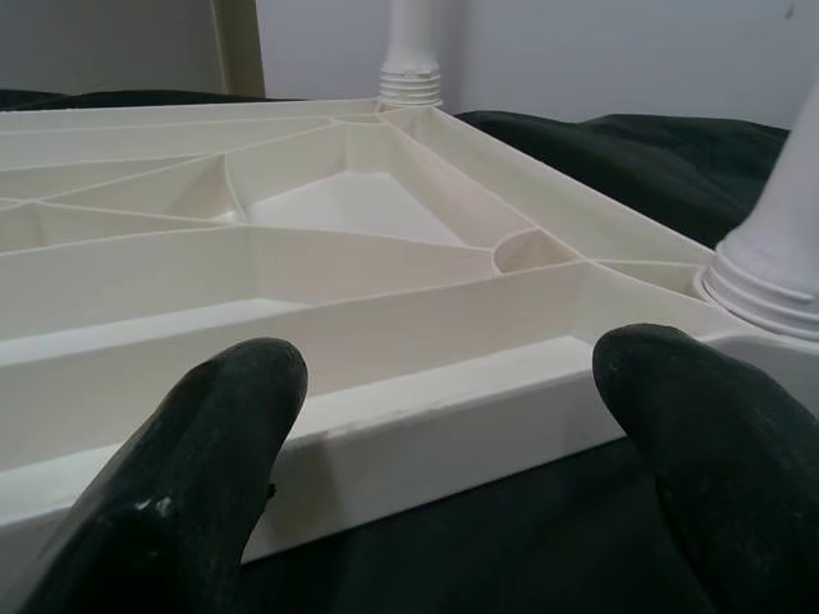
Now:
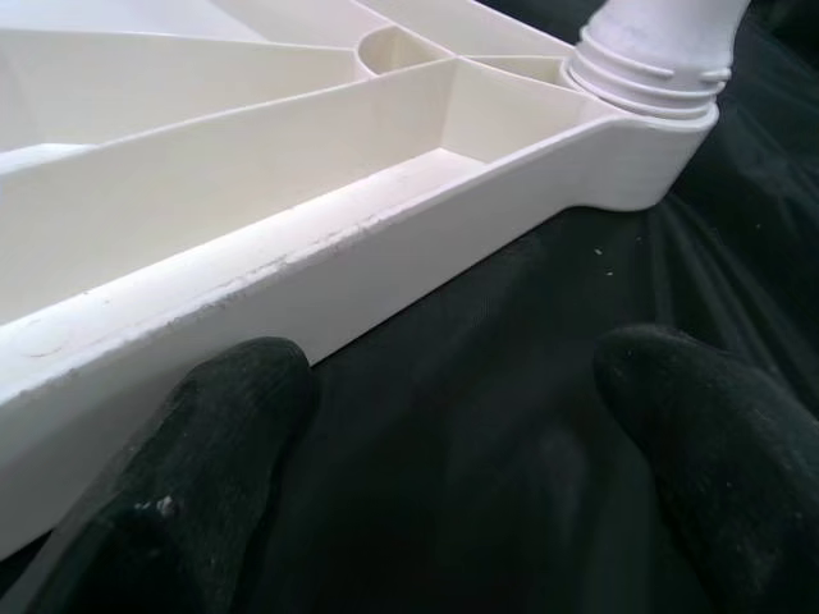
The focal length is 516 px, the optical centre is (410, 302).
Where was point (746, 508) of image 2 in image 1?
on the gripper
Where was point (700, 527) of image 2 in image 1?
on the gripper
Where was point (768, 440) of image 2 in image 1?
on the gripper
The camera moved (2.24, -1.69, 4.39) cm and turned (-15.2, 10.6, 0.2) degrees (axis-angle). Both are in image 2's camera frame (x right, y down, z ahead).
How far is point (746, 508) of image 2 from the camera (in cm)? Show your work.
In image 1: it moves with the camera, so can't triangulate
Estimated depth ≈ 6.2 cm
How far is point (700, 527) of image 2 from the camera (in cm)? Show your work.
In image 1: it moves with the camera, so can't triangulate
Estimated depth ≈ 6.9 cm
